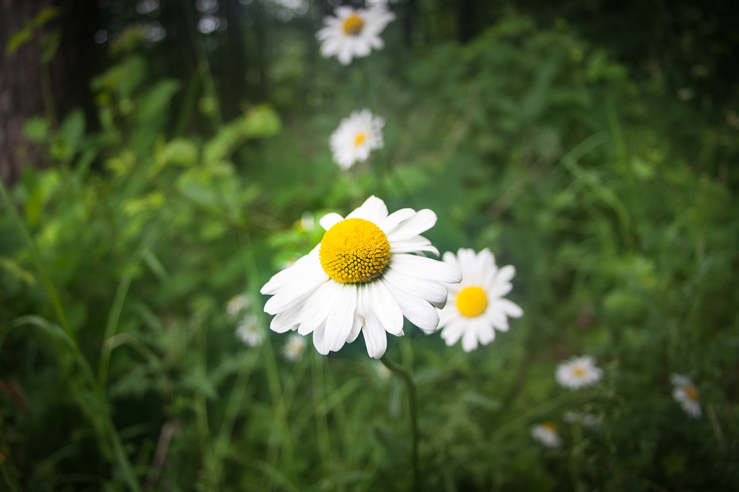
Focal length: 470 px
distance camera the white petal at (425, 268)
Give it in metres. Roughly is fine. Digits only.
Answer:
0.10
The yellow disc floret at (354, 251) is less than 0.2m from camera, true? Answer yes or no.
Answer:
yes
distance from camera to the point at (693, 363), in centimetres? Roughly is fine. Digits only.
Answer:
16
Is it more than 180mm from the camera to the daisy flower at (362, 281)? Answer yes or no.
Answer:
no
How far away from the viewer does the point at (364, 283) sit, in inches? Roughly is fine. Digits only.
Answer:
4
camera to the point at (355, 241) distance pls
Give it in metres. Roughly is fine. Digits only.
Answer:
0.10
